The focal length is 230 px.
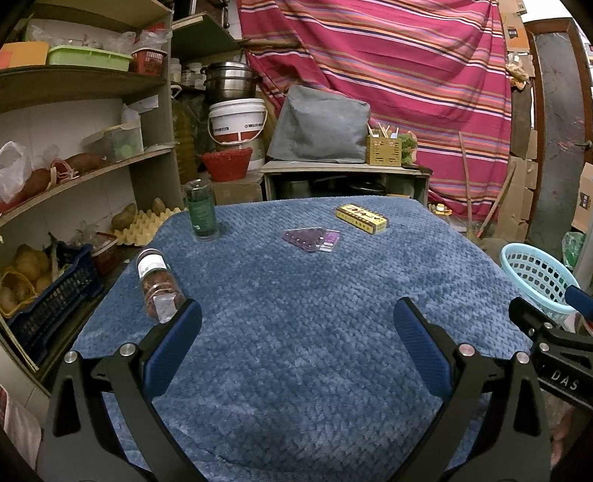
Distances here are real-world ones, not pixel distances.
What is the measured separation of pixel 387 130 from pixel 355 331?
97.4 centimetres

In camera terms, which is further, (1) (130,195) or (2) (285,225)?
(1) (130,195)

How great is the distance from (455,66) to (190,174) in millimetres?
1713

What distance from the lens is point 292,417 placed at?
0.162 m

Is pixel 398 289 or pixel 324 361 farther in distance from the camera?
pixel 398 289

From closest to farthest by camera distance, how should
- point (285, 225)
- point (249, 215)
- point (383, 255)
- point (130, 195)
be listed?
point (383, 255), point (285, 225), point (249, 215), point (130, 195)

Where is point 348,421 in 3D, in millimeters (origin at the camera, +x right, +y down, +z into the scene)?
(45, 155, 154)

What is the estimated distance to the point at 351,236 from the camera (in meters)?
0.474

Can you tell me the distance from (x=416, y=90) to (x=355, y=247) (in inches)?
49.36

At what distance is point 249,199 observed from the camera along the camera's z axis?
87.8cm

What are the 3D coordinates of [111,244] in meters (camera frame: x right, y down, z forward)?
(-0.531, 0.012, 0.523)

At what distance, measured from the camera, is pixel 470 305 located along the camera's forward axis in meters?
0.255

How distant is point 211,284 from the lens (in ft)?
1.133

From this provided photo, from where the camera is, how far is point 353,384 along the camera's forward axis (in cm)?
18.9

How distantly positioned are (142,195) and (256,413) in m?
1.025

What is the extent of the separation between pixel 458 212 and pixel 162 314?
1.735 meters

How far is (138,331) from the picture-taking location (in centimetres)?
24.5

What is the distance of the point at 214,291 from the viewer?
0.329 m

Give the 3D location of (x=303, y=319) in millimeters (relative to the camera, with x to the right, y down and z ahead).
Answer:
(8, 96, 277)

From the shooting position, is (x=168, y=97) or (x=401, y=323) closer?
(x=401, y=323)

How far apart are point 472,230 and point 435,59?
120.0 centimetres

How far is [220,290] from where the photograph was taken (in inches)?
13.07

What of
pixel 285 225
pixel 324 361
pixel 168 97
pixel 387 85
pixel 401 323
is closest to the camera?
pixel 401 323
